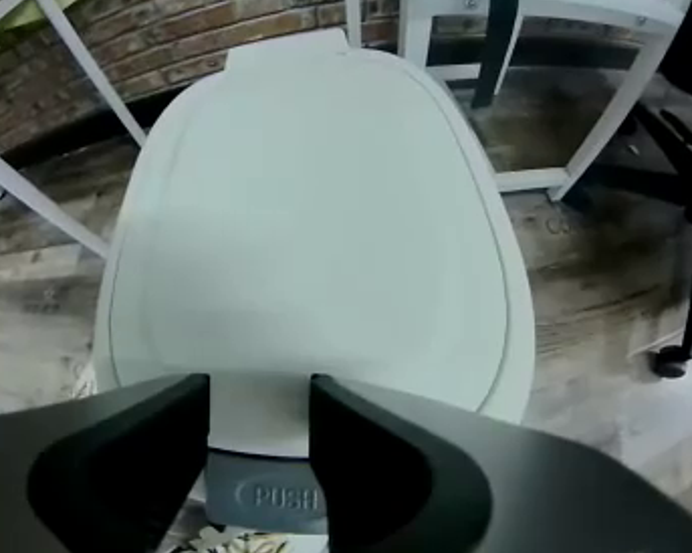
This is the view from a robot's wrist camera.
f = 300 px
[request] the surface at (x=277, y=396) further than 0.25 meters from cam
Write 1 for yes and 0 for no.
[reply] 0
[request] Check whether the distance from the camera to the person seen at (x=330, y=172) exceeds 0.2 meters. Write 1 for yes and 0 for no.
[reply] Not found
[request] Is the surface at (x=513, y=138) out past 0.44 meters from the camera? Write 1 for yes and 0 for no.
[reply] 1
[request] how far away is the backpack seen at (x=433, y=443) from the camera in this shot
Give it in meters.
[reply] Not in this picture
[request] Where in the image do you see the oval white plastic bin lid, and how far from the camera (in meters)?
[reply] (x=313, y=231), 0.131 meters
